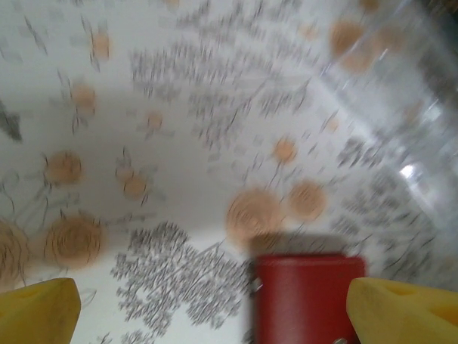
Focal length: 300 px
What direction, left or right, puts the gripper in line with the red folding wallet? right
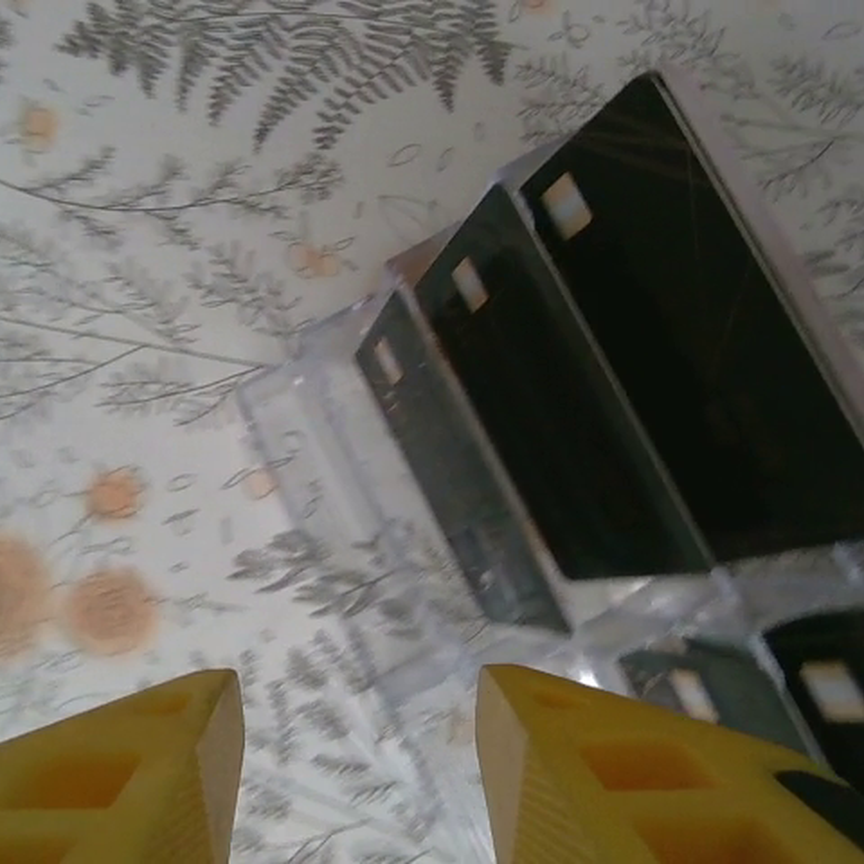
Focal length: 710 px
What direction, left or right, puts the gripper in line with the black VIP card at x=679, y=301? right
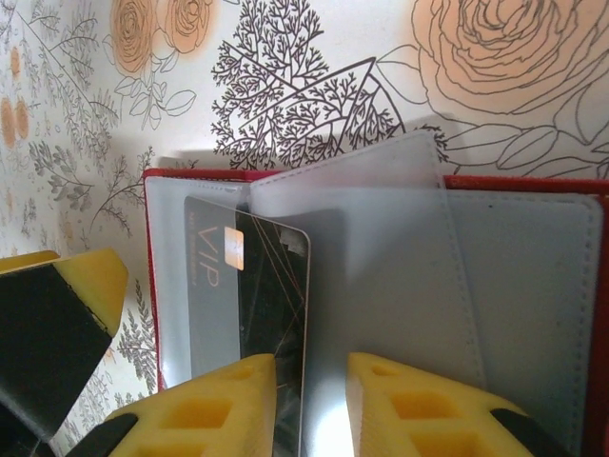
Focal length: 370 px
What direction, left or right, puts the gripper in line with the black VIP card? left
